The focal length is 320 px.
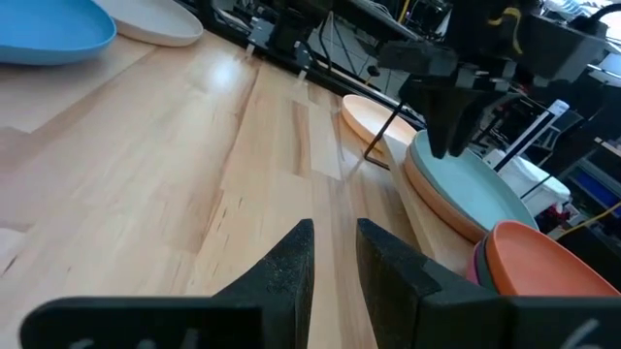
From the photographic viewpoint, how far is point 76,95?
0.273 m

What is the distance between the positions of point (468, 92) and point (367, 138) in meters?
0.233

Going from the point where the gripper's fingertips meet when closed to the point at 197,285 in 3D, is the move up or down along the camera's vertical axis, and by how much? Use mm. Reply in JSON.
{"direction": "down", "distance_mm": 51}

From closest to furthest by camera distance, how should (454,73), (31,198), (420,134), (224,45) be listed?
(31,198) < (454,73) < (420,134) < (224,45)

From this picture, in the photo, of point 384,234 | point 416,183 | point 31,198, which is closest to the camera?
point 384,234

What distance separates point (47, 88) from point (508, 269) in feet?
1.248

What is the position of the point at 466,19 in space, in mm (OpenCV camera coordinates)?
(134, -133, 265)

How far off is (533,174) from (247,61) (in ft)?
7.921

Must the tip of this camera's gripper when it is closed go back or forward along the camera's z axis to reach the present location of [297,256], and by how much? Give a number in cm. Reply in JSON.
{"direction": "back", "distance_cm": 3.3}

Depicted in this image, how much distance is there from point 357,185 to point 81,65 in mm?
321

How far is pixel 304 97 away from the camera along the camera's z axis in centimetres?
52.4

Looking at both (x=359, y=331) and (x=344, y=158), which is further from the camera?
(x=344, y=158)

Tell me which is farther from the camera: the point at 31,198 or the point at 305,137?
the point at 305,137

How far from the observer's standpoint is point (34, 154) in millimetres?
212

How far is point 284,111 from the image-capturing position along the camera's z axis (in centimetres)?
44.7

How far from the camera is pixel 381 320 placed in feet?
0.273

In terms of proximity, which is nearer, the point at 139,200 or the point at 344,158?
the point at 139,200

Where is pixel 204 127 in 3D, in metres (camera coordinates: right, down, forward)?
(-0.108, -0.051, 0.328)

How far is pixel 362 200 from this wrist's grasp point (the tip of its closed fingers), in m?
0.269

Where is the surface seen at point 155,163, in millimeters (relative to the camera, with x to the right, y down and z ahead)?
(-126, -11, 259)

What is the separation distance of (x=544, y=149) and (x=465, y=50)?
4441mm

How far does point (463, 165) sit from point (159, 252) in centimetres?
39.5

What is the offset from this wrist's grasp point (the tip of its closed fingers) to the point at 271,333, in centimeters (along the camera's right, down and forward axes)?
(-1.6, 0.4, -6.3)

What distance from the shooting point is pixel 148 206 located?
0.225 metres

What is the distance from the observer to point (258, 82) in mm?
479

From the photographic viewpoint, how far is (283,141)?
1.265ft

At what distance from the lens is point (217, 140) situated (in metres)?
0.324
